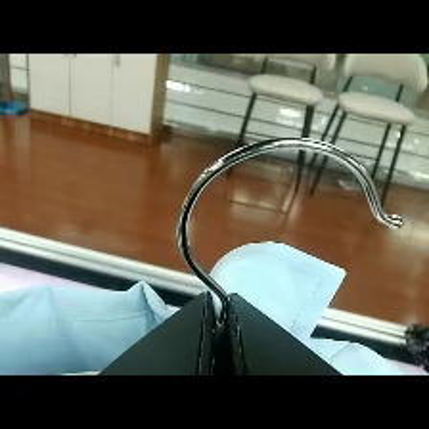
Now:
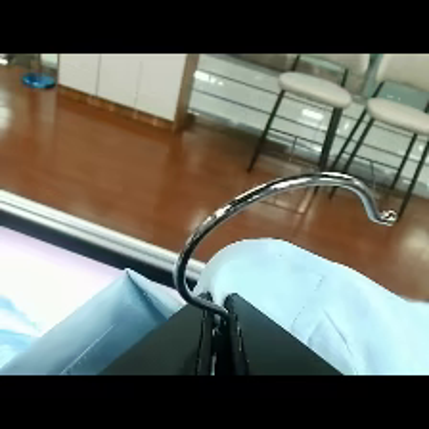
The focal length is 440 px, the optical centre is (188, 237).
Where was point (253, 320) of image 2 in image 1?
on the gripper
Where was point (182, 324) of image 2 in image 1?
on the gripper
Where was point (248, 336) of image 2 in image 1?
on the gripper
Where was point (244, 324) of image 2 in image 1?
on the gripper
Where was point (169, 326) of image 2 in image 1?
on the gripper
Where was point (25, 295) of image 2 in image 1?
out of view
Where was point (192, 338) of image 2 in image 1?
on the gripper
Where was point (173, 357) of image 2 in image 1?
on the gripper
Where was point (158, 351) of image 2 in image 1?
on the gripper
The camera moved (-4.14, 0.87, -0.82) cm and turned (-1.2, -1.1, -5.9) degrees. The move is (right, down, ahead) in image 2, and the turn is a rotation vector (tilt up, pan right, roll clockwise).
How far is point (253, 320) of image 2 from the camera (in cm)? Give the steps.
In image 1: it moves with the camera, so can't triangulate
Depth ≈ 13.5 cm
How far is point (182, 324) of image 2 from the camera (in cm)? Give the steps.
In image 1: it moves with the camera, so can't triangulate
Depth ≈ 13.1 cm
